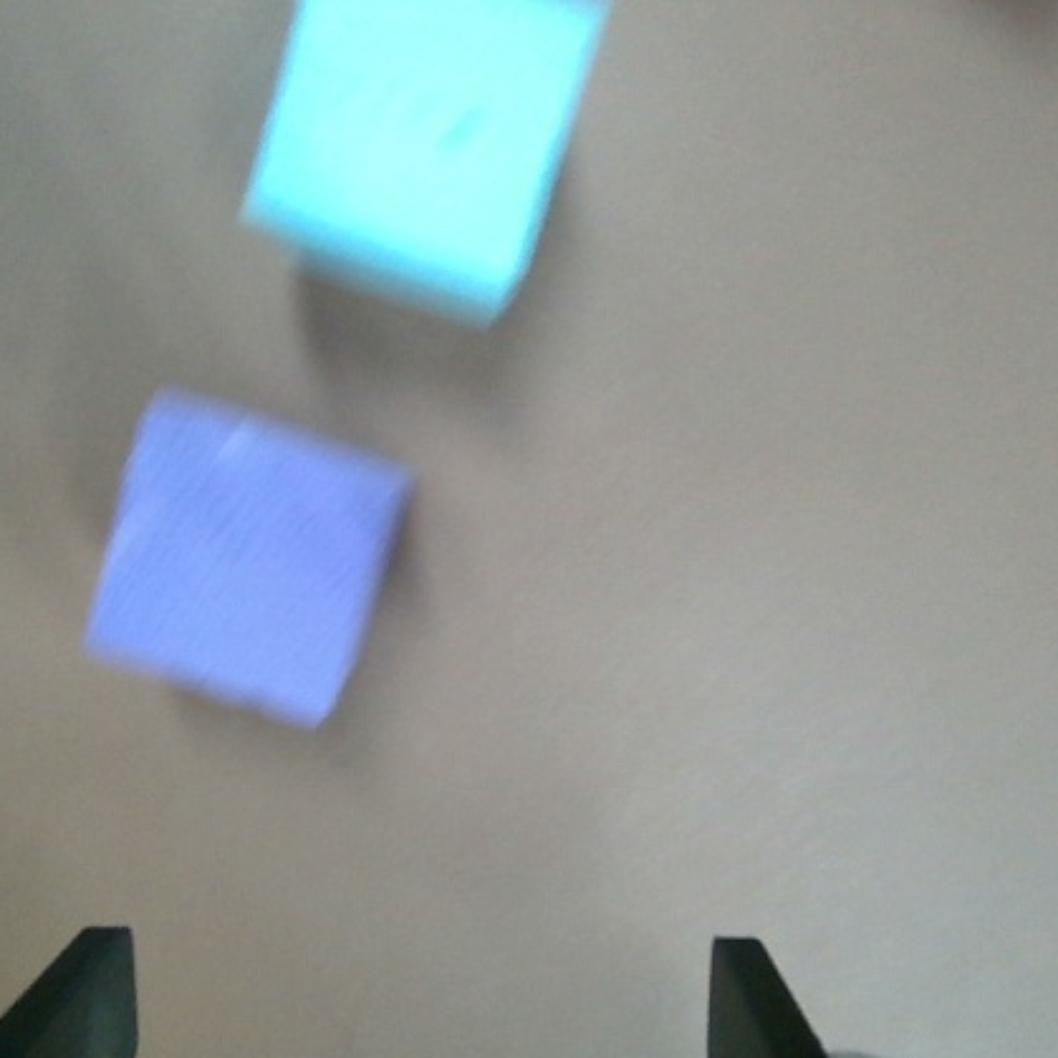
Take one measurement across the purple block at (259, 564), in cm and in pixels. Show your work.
Physical size: about 6.0 cm
Opposite edges: (116, 517), (375, 603)
Size in pixels = sqrt((375 - 116)^2 + (603 - 517)^2) = 273 px
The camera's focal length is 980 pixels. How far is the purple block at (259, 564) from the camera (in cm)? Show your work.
Depth = focal length * physical size / size in pixels = 980 * 6.0 / 273 = 21.5 cm
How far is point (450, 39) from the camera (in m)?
0.201
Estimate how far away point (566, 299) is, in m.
0.270
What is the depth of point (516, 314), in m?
0.270
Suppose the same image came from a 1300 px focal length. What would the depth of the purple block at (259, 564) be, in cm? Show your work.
Depth = focal length * physical size / size in pixels = 1300 * 6.0 / 273 = 28.6 cm
